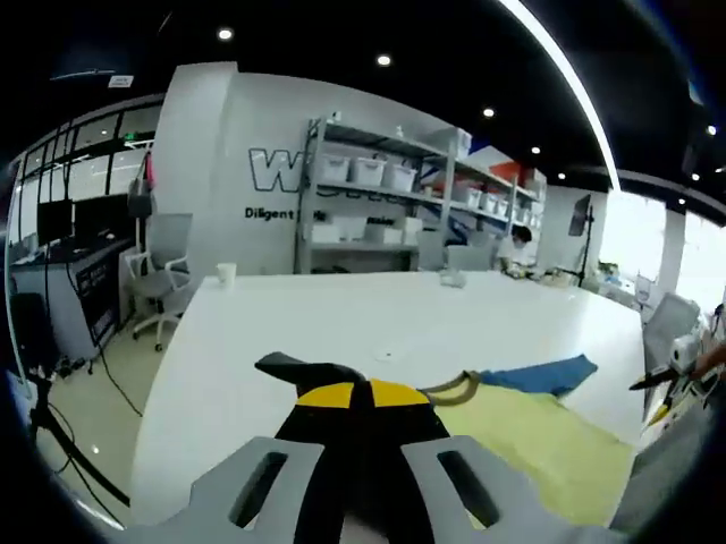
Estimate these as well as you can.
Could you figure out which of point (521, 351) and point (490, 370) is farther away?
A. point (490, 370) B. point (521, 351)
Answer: B.
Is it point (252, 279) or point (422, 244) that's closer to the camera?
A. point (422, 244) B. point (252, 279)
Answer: B.
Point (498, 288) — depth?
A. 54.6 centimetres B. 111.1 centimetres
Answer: B.
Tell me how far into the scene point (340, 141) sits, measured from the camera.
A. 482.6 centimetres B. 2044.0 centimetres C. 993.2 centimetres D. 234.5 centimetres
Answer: D.
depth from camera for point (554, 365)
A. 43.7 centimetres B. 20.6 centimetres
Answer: A.
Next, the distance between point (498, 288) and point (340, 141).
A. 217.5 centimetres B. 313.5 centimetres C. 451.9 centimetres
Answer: A.
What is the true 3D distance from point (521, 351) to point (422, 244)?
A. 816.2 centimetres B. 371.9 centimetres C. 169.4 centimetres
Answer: C.
